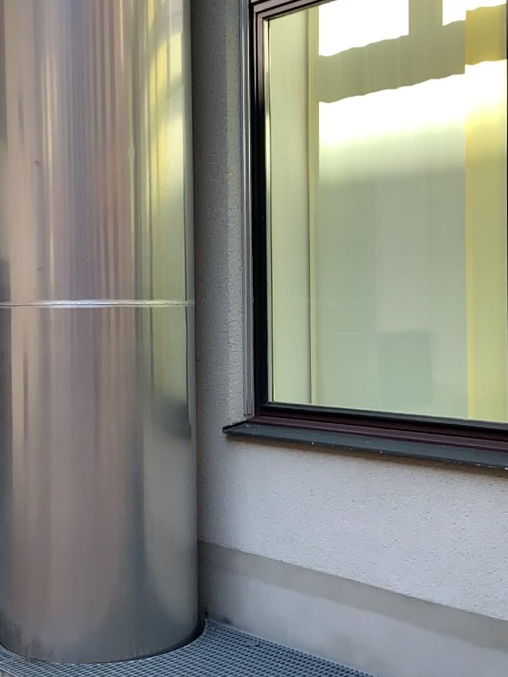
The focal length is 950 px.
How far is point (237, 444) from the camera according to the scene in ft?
13.0

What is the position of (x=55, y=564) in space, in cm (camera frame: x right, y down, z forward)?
(-73, 83, 353)

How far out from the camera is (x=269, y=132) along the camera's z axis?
13.5 feet

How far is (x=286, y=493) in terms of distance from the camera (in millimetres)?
3786

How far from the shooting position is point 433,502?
328 cm

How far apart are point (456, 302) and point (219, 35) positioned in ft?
4.94

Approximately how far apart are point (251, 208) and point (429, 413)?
113 cm

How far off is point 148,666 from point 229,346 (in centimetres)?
132

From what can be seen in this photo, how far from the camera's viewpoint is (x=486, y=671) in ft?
10.2

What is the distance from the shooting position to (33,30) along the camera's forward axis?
3.45 m

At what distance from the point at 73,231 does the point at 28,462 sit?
0.87 metres

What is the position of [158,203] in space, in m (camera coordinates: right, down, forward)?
(-0.39, -0.54, 3.83)

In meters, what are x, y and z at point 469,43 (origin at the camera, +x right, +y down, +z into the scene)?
(0.85, -1.16, 3.73)

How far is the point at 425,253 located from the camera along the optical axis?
3.95 m

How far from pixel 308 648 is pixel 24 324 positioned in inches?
64.2

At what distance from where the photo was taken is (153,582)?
3.63 meters

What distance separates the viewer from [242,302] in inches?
159
